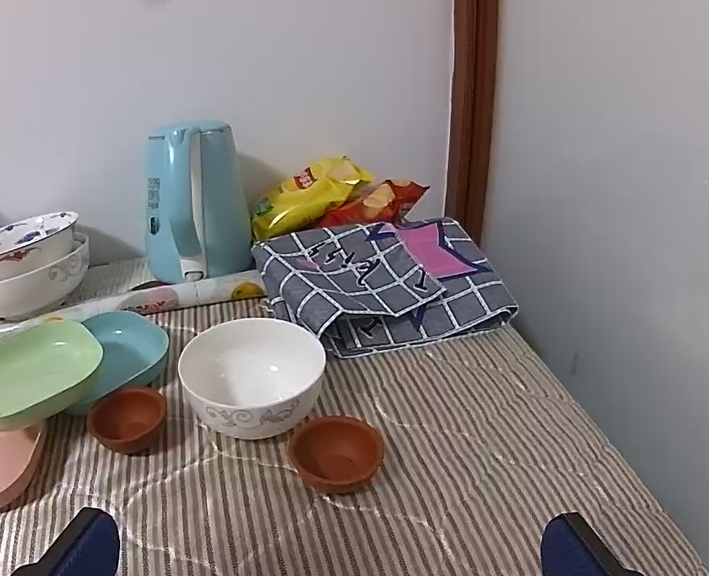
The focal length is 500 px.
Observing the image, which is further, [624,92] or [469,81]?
[469,81]

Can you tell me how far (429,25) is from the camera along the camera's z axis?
710 mm

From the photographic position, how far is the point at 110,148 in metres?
0.65

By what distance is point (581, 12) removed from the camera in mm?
500

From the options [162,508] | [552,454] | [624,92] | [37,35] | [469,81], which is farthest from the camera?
[469,81]

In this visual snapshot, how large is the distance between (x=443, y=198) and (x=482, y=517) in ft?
2.04

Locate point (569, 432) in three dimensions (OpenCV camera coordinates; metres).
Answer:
(0.201, 0.126, 0.414)

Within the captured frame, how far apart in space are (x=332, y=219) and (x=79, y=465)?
441 millimetres

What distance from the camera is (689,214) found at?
0.41 metres

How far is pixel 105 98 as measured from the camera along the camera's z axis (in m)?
0.61

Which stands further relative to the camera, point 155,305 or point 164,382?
point 155,305

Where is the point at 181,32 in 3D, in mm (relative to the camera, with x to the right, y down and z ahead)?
(-235, -371, 609)

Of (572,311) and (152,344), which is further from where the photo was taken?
(572,311)

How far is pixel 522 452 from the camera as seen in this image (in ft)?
1.28

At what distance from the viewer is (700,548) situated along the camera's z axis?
382 mm

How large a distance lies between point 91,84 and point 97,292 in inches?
11.92

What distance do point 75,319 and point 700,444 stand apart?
28.09 inches

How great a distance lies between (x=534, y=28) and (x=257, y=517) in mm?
679

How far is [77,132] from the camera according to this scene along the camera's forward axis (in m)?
0.62

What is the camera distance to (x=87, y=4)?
543 millimetres

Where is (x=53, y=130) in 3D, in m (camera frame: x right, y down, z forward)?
(-0.426, -0.248, 0.603)

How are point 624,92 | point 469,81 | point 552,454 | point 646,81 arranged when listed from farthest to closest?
point 469,81 → point 624,92 → point 646,81 → point 552,454

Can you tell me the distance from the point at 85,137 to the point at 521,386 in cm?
65.7
